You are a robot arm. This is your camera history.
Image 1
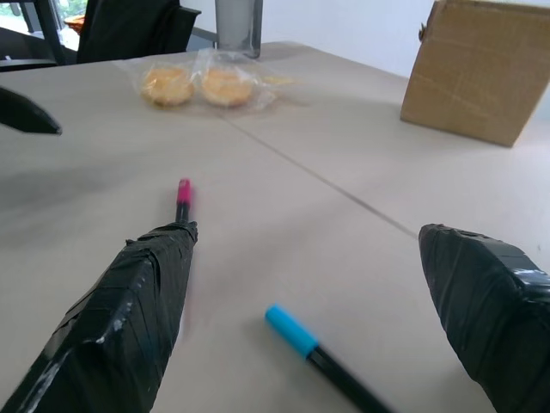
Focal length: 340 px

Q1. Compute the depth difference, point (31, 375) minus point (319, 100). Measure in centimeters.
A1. -42.6 cm.

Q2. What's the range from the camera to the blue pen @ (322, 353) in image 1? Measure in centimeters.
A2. 16.7 cm.

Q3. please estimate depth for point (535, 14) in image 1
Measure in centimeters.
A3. 32.7 cm.

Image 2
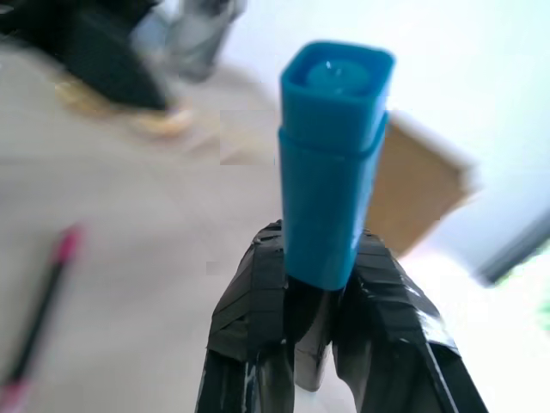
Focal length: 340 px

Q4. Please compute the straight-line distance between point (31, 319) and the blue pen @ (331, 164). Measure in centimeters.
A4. 20.8 cm.

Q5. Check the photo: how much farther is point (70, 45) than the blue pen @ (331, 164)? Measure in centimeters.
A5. 8.1 cm.

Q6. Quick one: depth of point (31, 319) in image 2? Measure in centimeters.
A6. 18.6 cm.

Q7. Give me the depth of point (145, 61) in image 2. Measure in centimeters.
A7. 13.4 cm.

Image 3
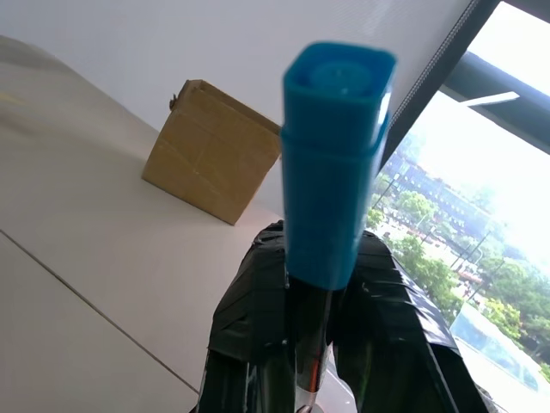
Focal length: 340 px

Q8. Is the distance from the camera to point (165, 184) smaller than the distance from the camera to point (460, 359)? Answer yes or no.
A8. No.

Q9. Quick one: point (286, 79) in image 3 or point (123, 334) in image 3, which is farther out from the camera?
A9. Point (123, 334) in image 3.

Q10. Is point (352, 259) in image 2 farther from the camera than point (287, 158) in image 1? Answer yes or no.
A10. No.

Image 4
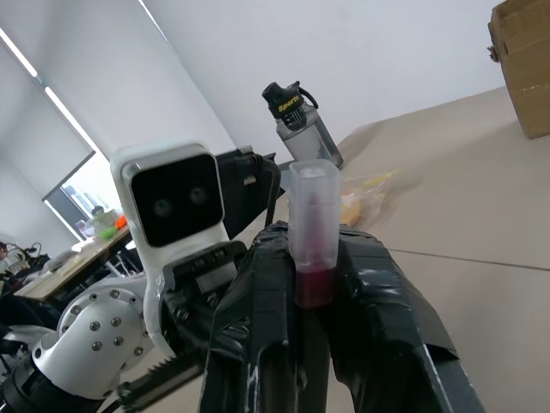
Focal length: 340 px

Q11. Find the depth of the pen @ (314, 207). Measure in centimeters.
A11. 6.7 cm.

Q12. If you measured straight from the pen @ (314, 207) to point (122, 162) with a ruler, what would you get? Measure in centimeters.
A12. 11.1 cm.

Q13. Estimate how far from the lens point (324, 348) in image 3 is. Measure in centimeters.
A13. 7.3 cm.

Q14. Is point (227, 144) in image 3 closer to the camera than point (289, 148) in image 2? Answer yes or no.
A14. No.

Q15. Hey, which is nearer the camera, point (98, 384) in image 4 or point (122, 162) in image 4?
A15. Point (122, 162) in image 4.

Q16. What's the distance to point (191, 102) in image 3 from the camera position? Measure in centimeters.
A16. 38.3 cm.

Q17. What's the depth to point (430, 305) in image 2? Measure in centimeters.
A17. 6.2 cm.

